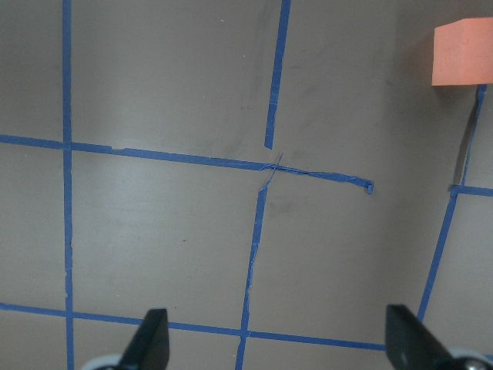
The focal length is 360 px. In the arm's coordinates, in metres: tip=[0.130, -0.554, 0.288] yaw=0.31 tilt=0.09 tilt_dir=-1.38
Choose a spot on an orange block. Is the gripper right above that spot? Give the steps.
Orange block: at (463, 44)
Spot straight below the gripper: (261, 187)
Offset right in the image: about 0.202 m
Offset up in the image: about 0.154 m
Image right, in the arm's axes = (cos(yaw), sin(yaw)) = (cos(0.31), sin(0.31)) = (0.952, 0.305)
Image up, in the arm's axes = (-sin(yaw), cos(yaw)) = (-0.305, 0.952)
Move = offset right * image right + offset up * image up = 0.202 * (0.952, 0.305) + 0.154 * (-0.305, 0.952) = (0.145, 0.208) m
Target = tip + move = (0.130, -0.554) + (0.145, 0.208) = (0.275, -0.346) m
Length of the move = sqrt(0.145^2 + 0.208^2) = 0.254 m
Lined up (within 0.02 m)? 0.254 >= 0.02, so no
